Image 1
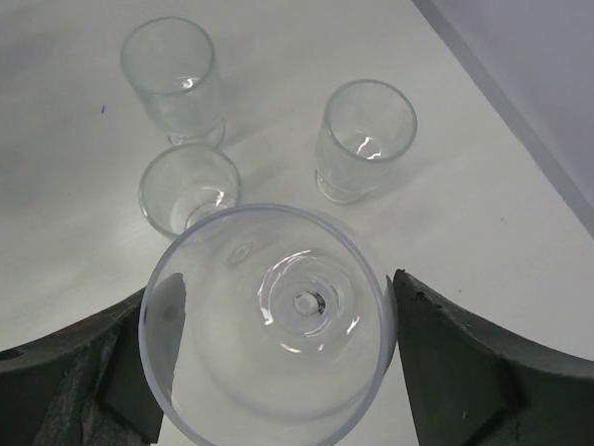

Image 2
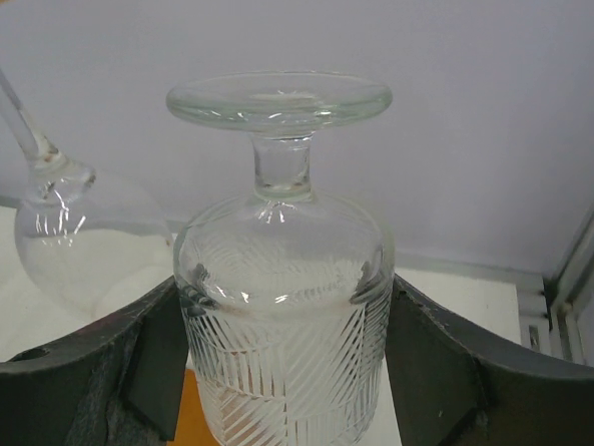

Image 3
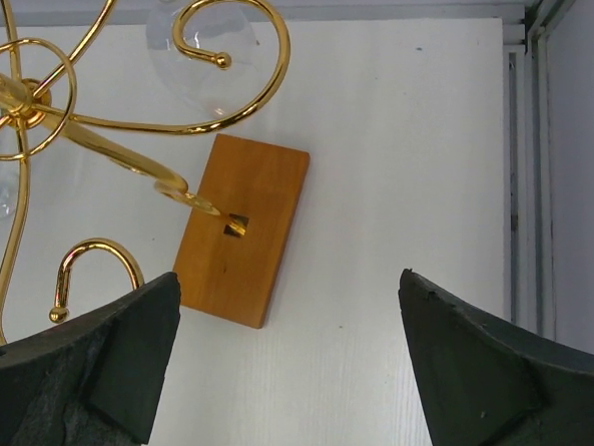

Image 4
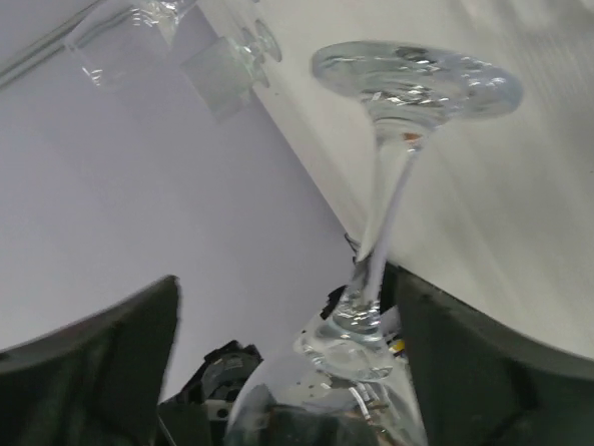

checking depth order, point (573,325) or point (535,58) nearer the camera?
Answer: point (535,58)
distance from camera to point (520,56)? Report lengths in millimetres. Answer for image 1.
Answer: approx. 406 mm
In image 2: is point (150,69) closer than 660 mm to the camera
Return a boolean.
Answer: true
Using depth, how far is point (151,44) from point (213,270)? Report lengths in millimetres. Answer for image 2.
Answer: approx. 369 mm
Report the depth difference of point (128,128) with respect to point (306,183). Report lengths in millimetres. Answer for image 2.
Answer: approx. 376 mm
